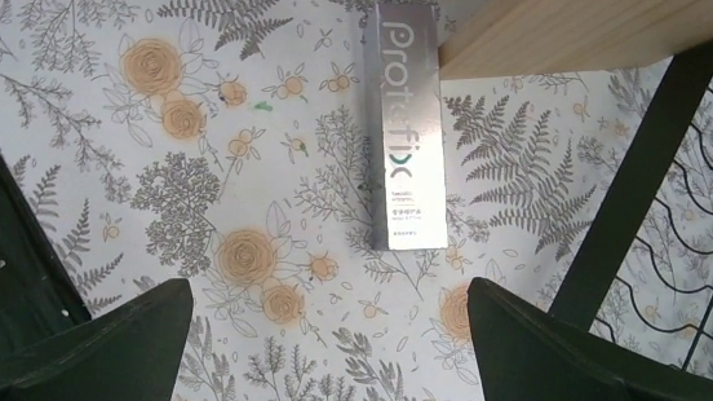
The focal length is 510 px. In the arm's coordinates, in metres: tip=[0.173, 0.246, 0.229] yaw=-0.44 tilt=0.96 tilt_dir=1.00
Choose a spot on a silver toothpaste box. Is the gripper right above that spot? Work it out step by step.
Silver toothpaste box: at (407, 185)
Spot straight below the gripper: (275, 272)
Offset right in the picture ≈ 0.085 m
Offset up in the picture ≈ 0.059 m
Picture right, in the arm's axes = (cos(yaw), sin(yaw)) = (cos(-0.44), sin(-0.44)) = (0.905, -0.426)
Picture up, in the arm's axes = (-sin(yaw), cos(yaw)) = (0.426, 0.905)
Move = offset right * picture right + offset up * picture up = 0.085 * (0.905, -0.426) + 0.059 * (0.426, 0.905) = (0.102, 0.017) m
New position = tip + move = (0.173, 0.246) + (0.102, 0.017) = (0.275, 0.263) m
Length of the move = sqrt(0.102^2 + 0.017^2) = 0.103 m
Lined up (within 0.02 m)? 0.103 >= 0.02, so no
